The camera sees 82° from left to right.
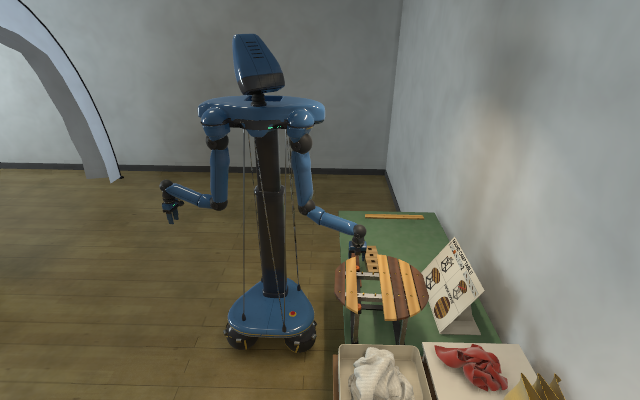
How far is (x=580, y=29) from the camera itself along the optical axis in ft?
3.992

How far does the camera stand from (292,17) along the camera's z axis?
419.6 centimetres

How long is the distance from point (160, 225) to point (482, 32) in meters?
3.380

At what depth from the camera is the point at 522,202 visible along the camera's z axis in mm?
1552

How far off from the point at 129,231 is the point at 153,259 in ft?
2.072

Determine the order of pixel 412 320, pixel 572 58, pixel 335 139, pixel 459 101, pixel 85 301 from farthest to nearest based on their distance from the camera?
pixel 335 139, pixel 85 301, pixel 459 101, pixel 412 320, pixel 572 58

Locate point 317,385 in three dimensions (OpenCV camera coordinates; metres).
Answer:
(-0.015, 1.137, 2.254)

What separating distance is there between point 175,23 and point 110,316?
3.279 m

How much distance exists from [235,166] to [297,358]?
3207 millimetres

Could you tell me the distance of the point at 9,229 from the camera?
3763 millimetres

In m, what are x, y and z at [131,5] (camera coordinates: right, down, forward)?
(-2.138, -2.206, 4.171)

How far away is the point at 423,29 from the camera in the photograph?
3.206 metres

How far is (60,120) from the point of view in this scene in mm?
4811

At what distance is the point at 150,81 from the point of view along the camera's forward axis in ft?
14.953

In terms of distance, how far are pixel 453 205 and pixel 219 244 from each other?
2226 mm

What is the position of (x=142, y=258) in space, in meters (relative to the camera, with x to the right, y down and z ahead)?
(-1.621, 0.534, 3.359)

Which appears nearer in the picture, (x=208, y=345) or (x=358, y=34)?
(x=208, y=345)

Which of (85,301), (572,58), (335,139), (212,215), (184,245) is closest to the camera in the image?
(572,58)

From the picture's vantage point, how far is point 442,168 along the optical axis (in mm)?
2616

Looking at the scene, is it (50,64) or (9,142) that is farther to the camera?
(9,142)

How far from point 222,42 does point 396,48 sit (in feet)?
6.728

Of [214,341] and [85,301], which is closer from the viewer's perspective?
[214,341]

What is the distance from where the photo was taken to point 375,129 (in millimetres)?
4787
